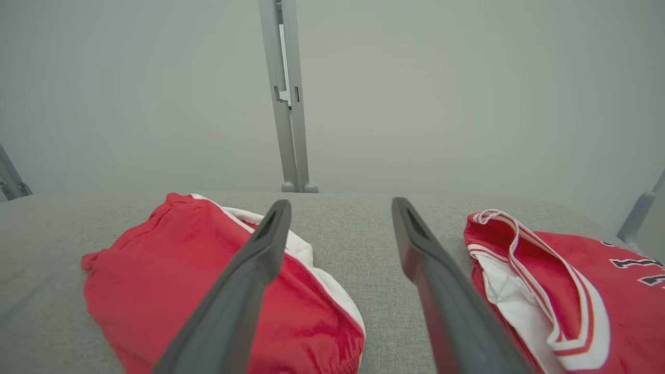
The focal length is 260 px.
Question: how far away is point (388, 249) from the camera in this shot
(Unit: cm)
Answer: 29.4 centimeters

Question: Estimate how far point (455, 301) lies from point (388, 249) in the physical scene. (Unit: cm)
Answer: 23.7 centimeters

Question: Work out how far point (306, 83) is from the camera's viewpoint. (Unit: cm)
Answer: 61.3 centimeters

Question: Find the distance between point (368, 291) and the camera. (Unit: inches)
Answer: 9.5 inches

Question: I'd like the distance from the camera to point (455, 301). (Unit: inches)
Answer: 2.5 inches

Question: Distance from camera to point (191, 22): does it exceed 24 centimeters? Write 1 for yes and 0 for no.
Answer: 1

